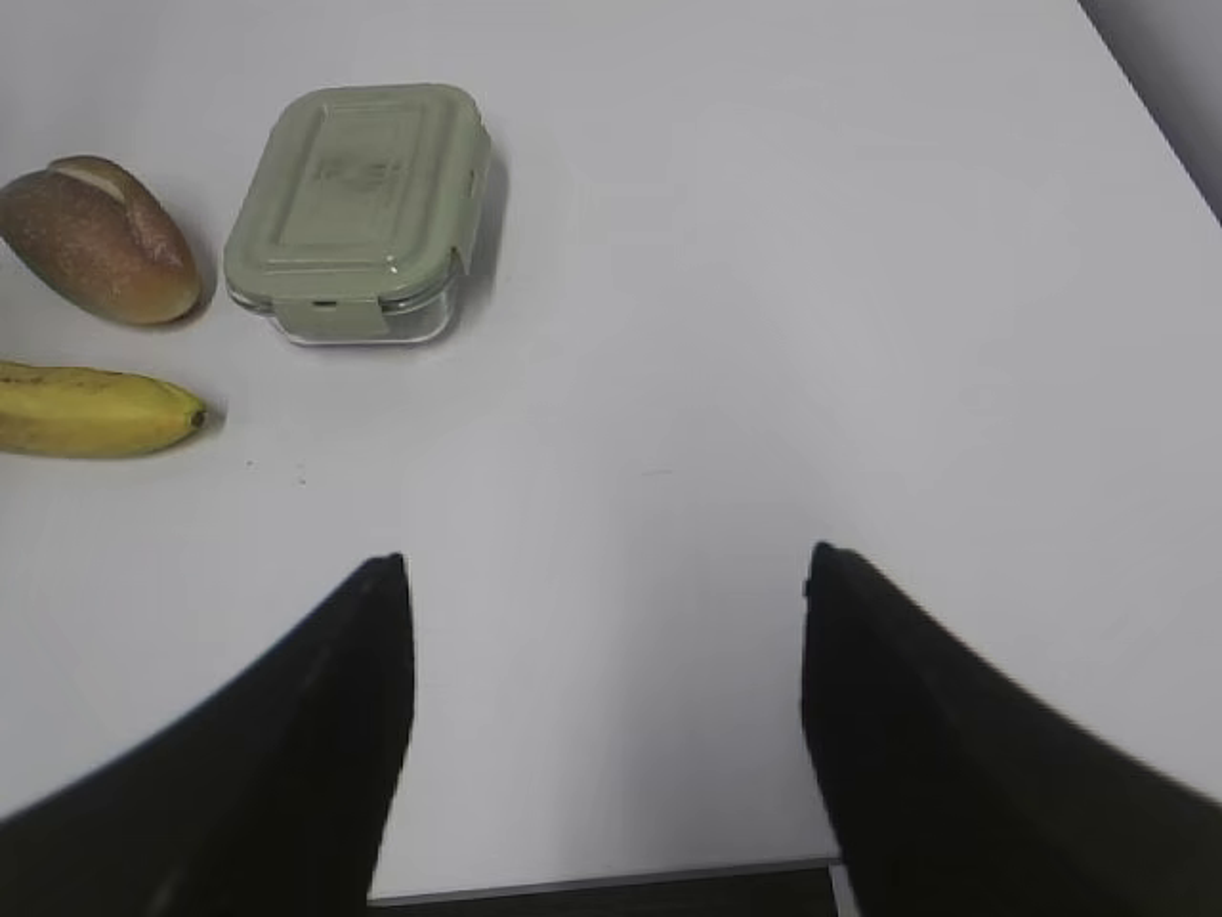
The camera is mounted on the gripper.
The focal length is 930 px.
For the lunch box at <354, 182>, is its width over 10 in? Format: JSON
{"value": false}

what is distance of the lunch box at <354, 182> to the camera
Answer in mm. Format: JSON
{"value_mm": 426}

